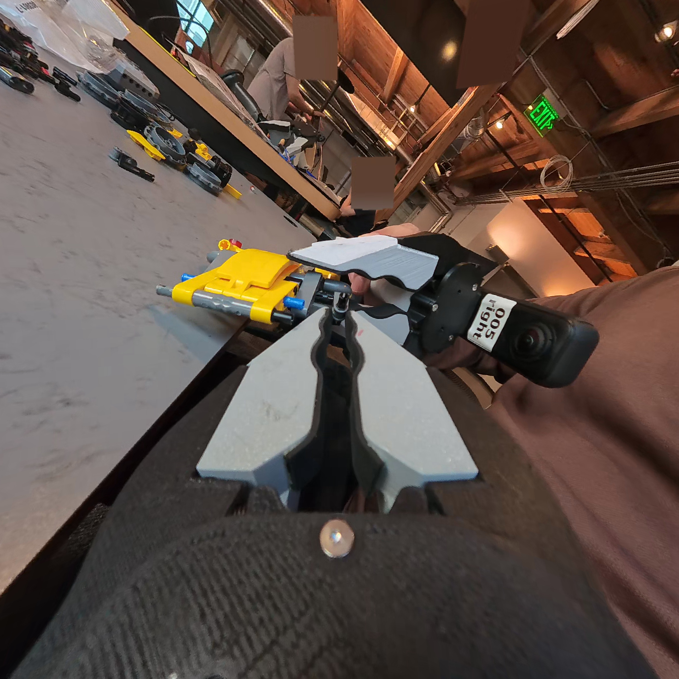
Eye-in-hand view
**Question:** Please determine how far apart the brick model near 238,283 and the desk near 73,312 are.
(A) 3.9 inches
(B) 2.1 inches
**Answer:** B

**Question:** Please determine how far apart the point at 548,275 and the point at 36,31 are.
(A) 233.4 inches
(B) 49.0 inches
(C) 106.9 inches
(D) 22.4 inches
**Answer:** A

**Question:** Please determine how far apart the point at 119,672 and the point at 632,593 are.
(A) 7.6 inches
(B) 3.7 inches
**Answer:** A

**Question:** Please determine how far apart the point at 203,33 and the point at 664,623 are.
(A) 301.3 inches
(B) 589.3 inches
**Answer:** A

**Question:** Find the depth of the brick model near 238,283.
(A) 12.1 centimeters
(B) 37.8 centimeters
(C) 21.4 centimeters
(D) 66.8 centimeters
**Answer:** A

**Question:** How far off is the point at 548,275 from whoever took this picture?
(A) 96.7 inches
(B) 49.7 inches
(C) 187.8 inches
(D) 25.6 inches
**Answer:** C

